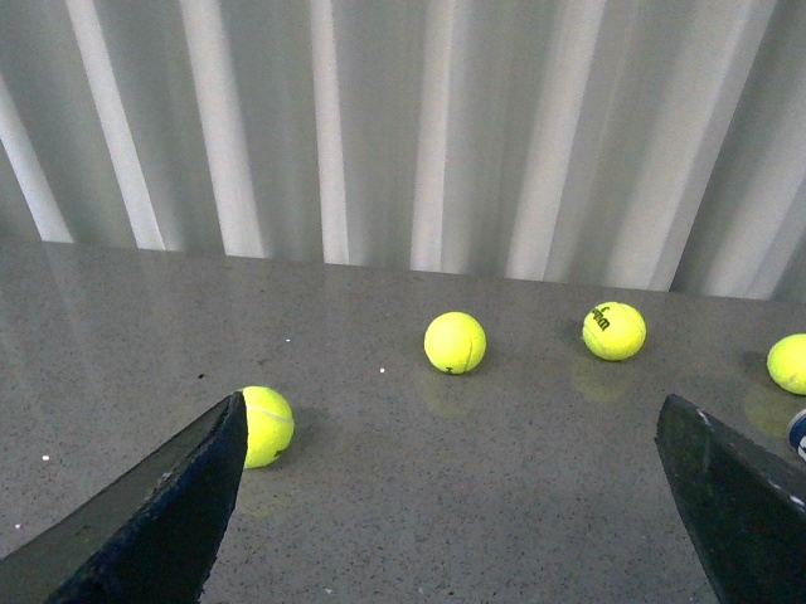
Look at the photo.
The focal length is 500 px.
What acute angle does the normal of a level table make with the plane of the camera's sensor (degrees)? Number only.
30
